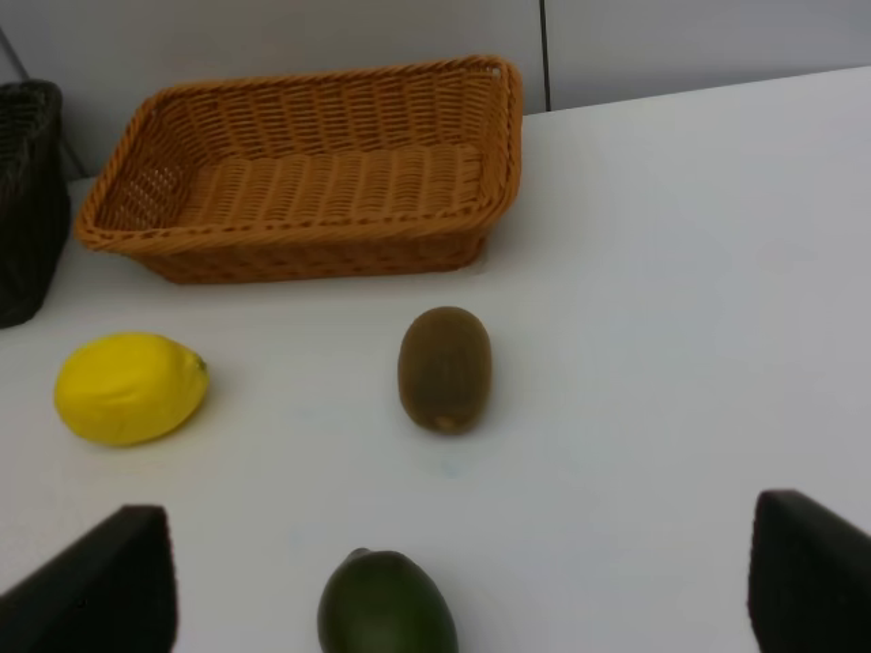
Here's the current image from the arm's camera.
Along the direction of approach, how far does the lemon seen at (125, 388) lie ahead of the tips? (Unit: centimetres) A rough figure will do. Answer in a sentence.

The forward distance from the fingertips along the gripper's pointing direction to the lemon seen at (125, 388) is 31 cm.

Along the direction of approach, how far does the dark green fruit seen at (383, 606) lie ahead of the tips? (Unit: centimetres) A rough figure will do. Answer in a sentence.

The forward distance from the fingertips along the gripper's pointing direction to the dark green fruit seen at (383, 606) is 17 cm.

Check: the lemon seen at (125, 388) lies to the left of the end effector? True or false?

True

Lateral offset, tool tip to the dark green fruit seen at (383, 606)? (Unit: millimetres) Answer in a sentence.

Relative to the jaws, the side-to-side position of the dark green fruit seen at (383, 606) is 25 mm left.

